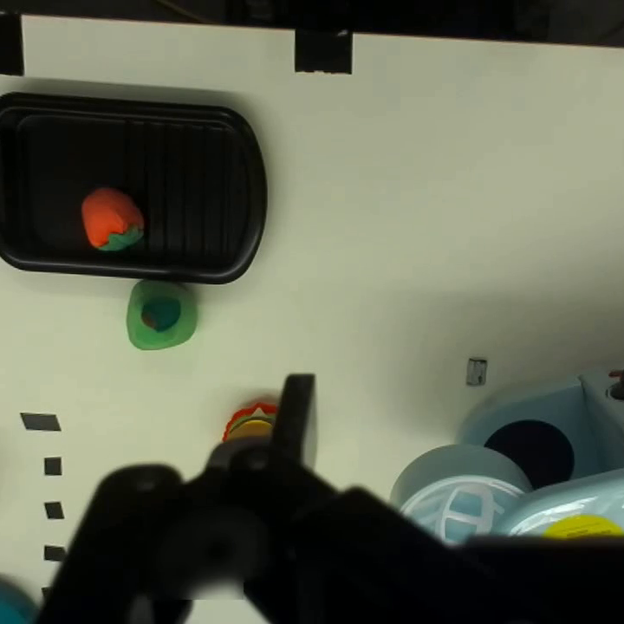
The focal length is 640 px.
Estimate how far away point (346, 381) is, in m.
0.616
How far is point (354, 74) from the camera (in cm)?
55.0
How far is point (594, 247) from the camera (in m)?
0.575
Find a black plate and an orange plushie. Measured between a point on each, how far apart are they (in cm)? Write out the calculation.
Black plate: at (172, 152), depth ≈ 56.6 cm
Orange plushie: at (110, 213), depth ≈ 54.1 cm
Difference in the image plane ≈ 7.3 cm
Depth difference = 56.6 − 54.1 = 2.5 cm
Total distance = √(difference in the image plane² + depth difference²) = √(7.3² + 2.5²) = 7.7 cm
